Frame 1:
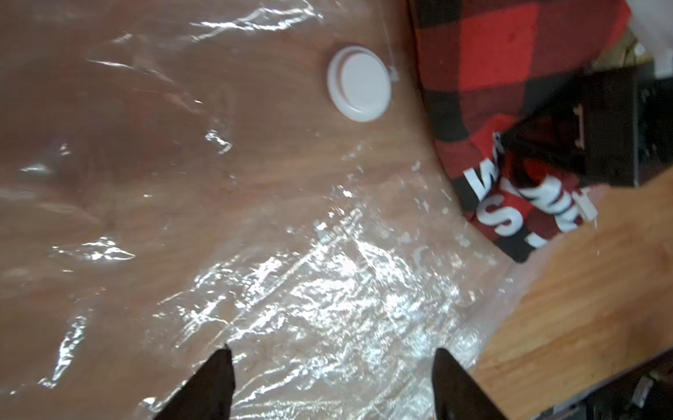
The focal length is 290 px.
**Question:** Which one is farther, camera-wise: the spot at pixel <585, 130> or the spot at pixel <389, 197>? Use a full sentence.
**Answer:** Between the spot at pixel <585, 130> and the spot at pixel <389, 197>, the one lying at greater depth is the spot at pixel <389, 197>.

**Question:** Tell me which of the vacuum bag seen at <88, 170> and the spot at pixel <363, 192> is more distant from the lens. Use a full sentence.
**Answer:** Between the vacuum bag seen at <88, 170> and the spot at pixel <363, 192>, the one lying at greater depth is the spot at pixel <363, 192>.

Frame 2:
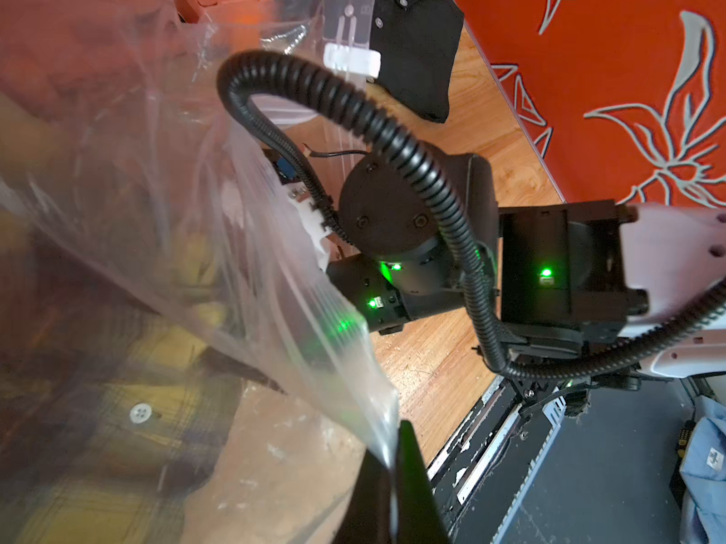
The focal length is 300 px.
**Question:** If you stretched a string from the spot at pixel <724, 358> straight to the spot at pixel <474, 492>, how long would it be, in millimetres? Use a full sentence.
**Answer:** The actual distance between the spot at pixel <724, 358> and the spot at pixel <474, 492> is close to 314mm.

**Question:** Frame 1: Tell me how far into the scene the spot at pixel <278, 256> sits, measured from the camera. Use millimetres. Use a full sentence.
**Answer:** The depth of the spot at pixel <278, 256> is 225mm.

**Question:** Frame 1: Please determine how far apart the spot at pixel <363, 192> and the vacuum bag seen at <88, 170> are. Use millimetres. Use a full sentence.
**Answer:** The distance from the spot at pixel <363, 192> to the vacuum bag seen at <88, 170> is 191mm.

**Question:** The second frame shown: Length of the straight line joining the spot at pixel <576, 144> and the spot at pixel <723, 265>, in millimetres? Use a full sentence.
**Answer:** In the real scene, the spot at pixel <576, 144> and the spot at pixel <723, 265> are separated by 584mm, point to point.

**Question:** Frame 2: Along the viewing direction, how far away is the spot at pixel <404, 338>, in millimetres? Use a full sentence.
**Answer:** The camera sees the spot at pixel <404, 338> at a depth of 364mm.

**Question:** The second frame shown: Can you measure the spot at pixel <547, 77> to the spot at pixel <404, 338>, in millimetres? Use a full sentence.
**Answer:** A string stretched from the spot at pixel <547, 77> to the spot at pixel <404, 338> would measure 548mm.

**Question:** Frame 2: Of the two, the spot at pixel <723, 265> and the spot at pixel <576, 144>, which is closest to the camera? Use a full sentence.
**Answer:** From the camera's viewpoint, the closer of the spot at pixel <723, 265> and the spot at pixel <576, 144> is the spot at pixel <723, 265>.

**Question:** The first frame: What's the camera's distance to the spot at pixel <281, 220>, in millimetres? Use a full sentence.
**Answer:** The camera is separated from the spot at pixel <281, 220> by 223mm.

